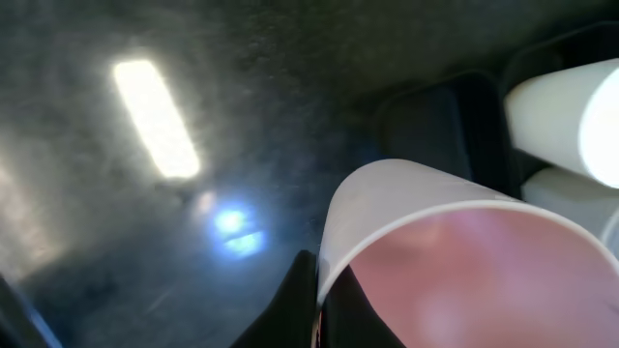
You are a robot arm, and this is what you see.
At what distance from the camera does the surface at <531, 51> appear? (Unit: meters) Depth: 0.240m.
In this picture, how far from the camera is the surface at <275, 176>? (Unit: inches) Depth: 9.6in.
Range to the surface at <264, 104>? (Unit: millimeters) It's 231mm away.
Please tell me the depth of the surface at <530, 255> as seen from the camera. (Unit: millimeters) Approximately 118mm.
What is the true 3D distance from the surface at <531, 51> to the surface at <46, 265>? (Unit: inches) 15.9in or so.
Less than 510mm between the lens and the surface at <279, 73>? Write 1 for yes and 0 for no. 1
